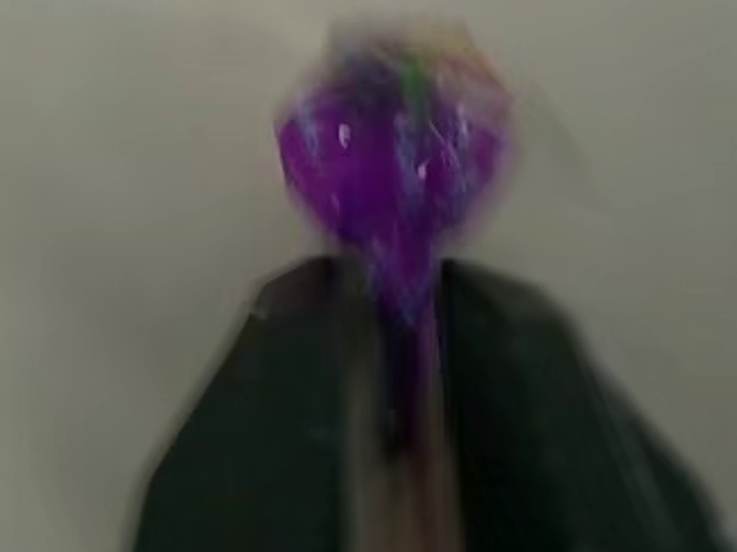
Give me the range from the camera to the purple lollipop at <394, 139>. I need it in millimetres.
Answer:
Around 92 mm
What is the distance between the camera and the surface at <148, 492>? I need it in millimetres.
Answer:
Around 69 mm
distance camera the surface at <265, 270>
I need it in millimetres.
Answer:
Around 105 mm
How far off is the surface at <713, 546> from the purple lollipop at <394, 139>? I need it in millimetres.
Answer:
Around 48 mm
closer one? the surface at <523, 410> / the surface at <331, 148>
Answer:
The surface at <523, 410>
